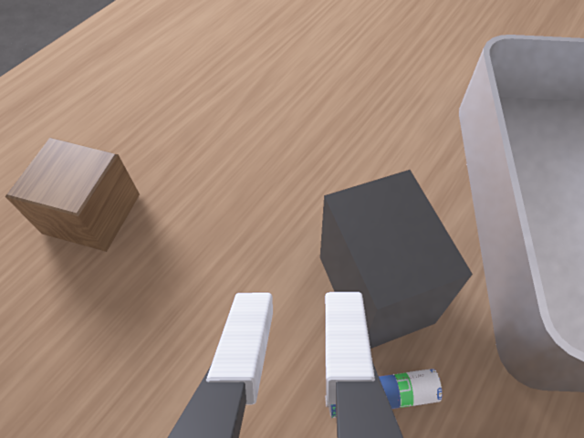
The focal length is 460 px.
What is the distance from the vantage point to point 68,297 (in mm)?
243

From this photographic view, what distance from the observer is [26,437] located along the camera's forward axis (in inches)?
8.25

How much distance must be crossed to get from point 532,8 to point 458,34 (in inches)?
2.89

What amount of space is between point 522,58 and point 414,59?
0.076m

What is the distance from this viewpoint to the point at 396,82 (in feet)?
1.046

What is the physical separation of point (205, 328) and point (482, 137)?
0.597 ft

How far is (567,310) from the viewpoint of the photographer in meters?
0.228

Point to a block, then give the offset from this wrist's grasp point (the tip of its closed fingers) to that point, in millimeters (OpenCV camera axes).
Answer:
(391, 255), offset (37, -11, 44)

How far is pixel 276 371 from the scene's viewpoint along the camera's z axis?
0.723 feet

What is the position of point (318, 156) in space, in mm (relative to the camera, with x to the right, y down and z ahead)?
(17, -39, 287)

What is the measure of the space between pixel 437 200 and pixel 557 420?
12.6 cm

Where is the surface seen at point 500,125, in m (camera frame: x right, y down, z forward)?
(0.107, -0.048, 0.232)

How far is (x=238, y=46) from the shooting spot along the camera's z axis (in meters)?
0.340

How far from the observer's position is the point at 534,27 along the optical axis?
1.140ft

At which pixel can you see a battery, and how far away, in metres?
(408,389), 0.201 metres

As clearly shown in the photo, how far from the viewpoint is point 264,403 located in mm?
213
